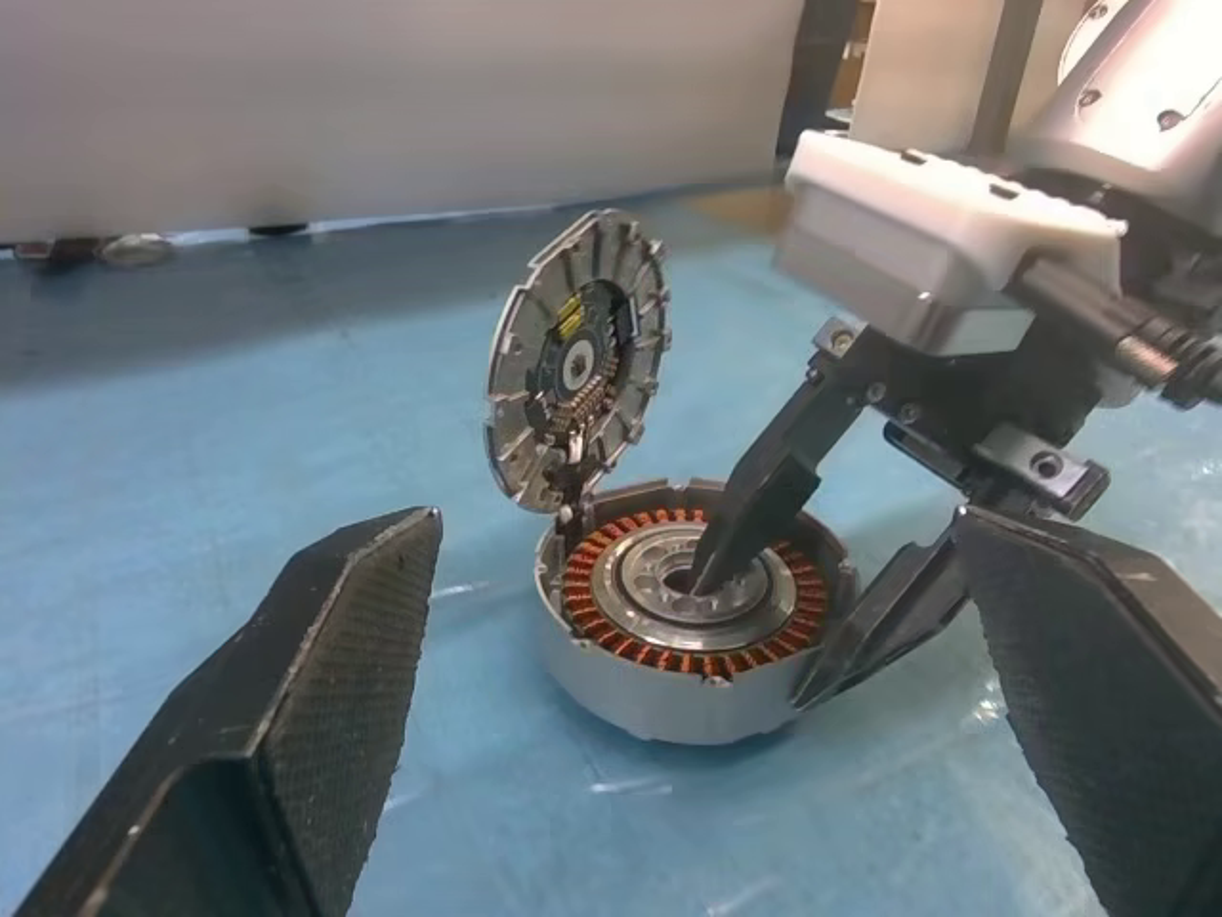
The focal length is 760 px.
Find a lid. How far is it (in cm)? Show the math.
Location: (583, 333)
Opposite edges: (527, 506), (625, 214)
Size in the image = sqrt((625 - 527)^2 + (506 - 214)^2) = 308 px
Actual size ≈ 8.7 cm
Depth = focal length * actual size / size in the image = 760 * 8.7 / 308 = 21.5 cm
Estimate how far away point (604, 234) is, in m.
0.203
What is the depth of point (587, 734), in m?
0.209
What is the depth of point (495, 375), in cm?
18.7
